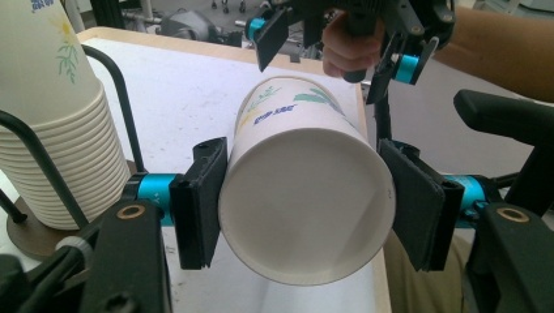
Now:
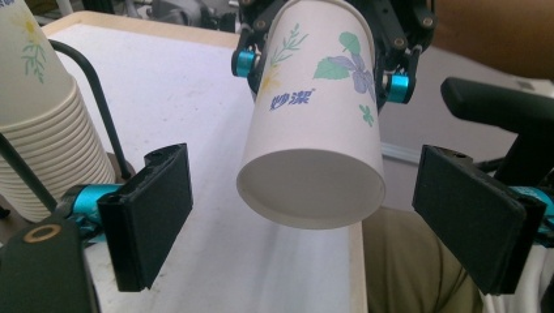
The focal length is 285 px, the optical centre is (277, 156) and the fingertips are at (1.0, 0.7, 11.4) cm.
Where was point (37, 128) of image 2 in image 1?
[65, 128]
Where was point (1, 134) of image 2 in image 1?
[34, 133]
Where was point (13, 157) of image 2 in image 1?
[42, 156]
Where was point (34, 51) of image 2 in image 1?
[68, 52]
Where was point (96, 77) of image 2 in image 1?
[122, 81]
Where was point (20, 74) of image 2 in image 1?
[54, 73]
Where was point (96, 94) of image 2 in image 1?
[121, 98]
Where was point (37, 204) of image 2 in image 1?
[57, 207]
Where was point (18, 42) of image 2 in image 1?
[55, 42]
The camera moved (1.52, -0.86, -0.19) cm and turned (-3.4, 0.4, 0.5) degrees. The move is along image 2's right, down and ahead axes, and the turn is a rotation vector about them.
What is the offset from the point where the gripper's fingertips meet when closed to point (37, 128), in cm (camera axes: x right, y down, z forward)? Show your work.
Match in image 1: (65, 128)
Lens distortion: small
Without the rotation = (65, 128) rotated by (3.4, -0.4, -0.5) degrees = (60, 113)
Shift in x = 60 - 37 = 23 px
Pixels from centre = 60 - 277 = -217 px
Depth = (focal length · move right - pixels from centre · move ahead) / shift = (285 · 1.52 - (-217) · (-0.19)) / 23 = (433.2 - 41.23) / 23 = 391.97 / 23 = 17.0 cm
Right of the camera ≈ -14.5 cm
Down from the camera ≈ -1.7 cm
From the fingertips = (right, down, depth) - fingertips = (-14.5, -1.7, 17.0) - (1.0, 0.7, 11.4) = (-15.5, -2.4, 5.6) cm
If I closed now, would that point be between the fingertips? no
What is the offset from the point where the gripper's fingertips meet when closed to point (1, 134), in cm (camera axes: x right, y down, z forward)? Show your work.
Match in image 1: (34, 133)
Lens distortion: small
Without the rotation = (34, 133) rotated by (3.4, -0.4, -0.5) degrees = (29, 118)
Shift in x = 29 - 1 = 28 px
Pixels from centre = 29 - 277 = -248 px
Depth = (focal length · move right - pixels from centre · move ahead) / shift = (285 · 1.52 - (-248) · (-0.19)) / 28 = (433.2 - 47.12) / 28 = 386.08 / 28 = 13.8 cm
Right of the camera = (x - centre x) · depth / focal length = (1 - 277) · 13.8 / 285 = -13.4 cm
Down from the camera = (y - centre y) · depth / focal length = (134 - 156) · 13.8 / 285 = -1.1 cm
From the fingertips = (right, down, depth) - fingertips = (-13.4, -1.1, 13.8) - (1.0, 0.7, 11.4) = (-14.4, -1.8, 2.4) cm
If I closed now, would that point be between the fingertips? no
